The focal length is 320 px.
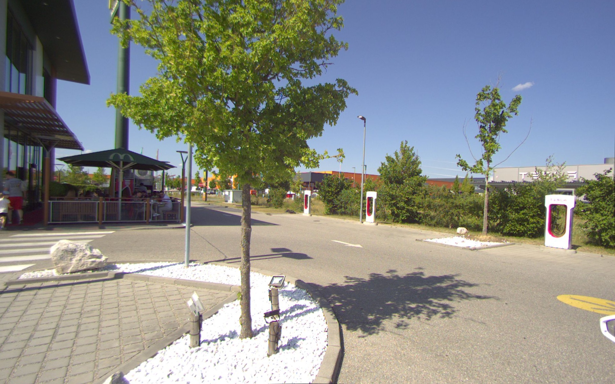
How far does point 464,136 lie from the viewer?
13505mm

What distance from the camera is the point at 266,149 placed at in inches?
111

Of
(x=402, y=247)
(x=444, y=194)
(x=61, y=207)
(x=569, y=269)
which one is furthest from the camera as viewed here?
(x=444, y=194)

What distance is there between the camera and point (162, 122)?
10.1 ft

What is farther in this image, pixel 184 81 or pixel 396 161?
pixel 396 161

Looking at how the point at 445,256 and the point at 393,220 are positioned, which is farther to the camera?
the point at 393,220

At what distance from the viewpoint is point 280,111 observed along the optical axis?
141 inches

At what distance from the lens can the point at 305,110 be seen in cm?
326

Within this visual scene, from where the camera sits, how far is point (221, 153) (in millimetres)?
2624

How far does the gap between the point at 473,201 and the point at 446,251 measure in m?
7.15

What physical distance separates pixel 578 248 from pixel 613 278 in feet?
14.5

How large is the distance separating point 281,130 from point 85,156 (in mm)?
11919

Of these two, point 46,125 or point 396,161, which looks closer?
point 46,125

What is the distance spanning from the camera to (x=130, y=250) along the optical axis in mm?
7307

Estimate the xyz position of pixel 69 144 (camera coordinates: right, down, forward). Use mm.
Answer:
(-16917, -3379, 22196)

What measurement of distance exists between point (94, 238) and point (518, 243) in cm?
1382

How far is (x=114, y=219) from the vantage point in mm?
12250

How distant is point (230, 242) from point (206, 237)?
1.14 m

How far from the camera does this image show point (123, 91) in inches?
116

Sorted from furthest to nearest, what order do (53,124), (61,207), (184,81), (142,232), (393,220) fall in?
(393,220) → (53,124) → (61,207) → (142,232) → (184,81)

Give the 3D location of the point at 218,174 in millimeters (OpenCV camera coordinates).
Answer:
(-755, -156, 2608)

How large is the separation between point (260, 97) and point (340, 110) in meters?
0.93

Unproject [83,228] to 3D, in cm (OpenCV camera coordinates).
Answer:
(-771, 113, 1075)
